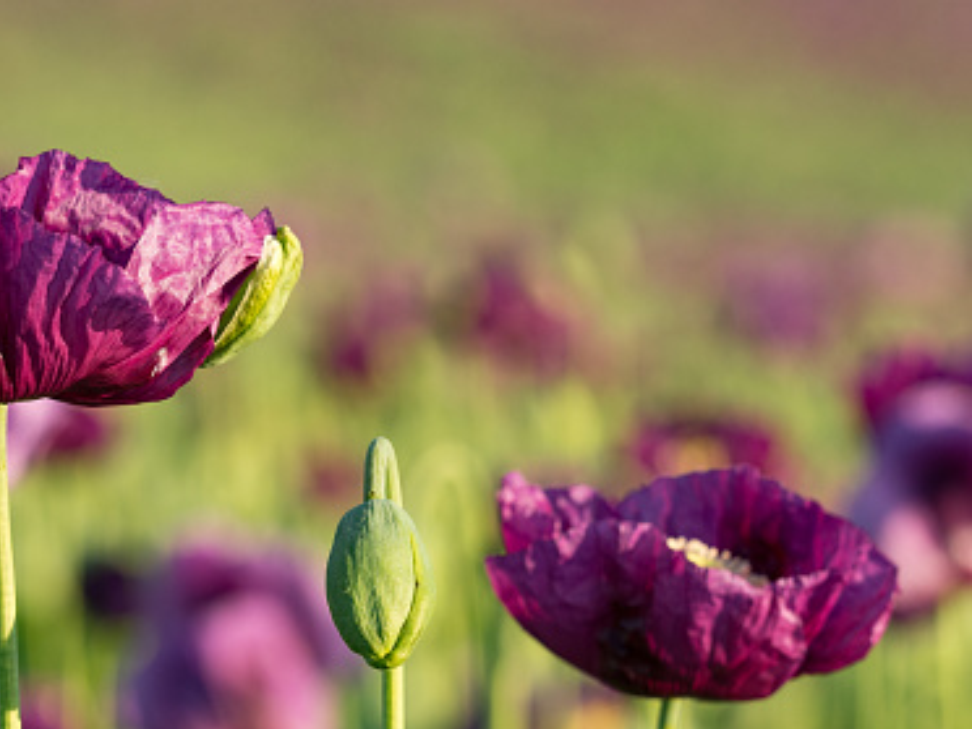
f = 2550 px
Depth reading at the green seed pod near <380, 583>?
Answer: 0.437 meters
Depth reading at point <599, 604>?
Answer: 0.484 meters
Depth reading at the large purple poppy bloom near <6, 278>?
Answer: 0.427 meters
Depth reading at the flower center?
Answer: 0.540 meters
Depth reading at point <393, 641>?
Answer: 0.433 meters
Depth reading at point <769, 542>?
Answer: 0.537 meters
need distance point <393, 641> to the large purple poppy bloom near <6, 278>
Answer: 0.090 meters
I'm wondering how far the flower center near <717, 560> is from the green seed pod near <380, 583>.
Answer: 0.127 meters
